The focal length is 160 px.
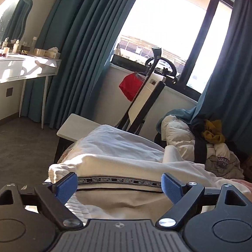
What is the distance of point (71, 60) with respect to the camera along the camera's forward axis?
148.9cm

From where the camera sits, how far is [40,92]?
5.179 feet

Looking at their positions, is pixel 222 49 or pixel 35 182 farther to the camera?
pixel 222 49

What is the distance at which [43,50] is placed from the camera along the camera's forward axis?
4.012 feet

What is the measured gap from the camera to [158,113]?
5.346 ft

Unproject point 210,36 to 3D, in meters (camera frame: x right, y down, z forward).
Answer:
(0.937, -1.013, 1.440)

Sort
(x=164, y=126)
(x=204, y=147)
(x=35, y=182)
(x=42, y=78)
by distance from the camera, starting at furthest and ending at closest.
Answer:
1. (x=42, y=78)
2. (x=164, y=126)
3. (x=204, y=147)
4. (x=35, y=182)

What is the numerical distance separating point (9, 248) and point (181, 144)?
3.905 feet

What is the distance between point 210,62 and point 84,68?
1.341 m

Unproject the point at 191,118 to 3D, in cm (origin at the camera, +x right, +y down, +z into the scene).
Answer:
(60.3, -7.3, 141.2)

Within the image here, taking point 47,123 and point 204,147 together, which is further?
point 47,123

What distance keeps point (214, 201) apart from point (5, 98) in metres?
1.807

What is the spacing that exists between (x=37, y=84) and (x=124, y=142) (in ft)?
4.779

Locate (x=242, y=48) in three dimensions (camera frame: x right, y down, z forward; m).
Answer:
(1.207, -0.825, 1.227)

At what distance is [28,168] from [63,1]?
1669 millimetres

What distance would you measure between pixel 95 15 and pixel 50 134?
1.325 metres

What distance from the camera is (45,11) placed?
1.227 meters

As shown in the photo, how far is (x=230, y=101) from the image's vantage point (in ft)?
4.790

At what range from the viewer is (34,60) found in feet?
3.346

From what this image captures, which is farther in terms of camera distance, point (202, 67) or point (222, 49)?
point (202, 67)

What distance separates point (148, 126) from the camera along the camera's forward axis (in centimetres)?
165.6

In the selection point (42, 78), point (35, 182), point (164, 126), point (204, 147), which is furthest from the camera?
point (42, 78)

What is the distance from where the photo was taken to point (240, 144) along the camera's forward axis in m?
1.599
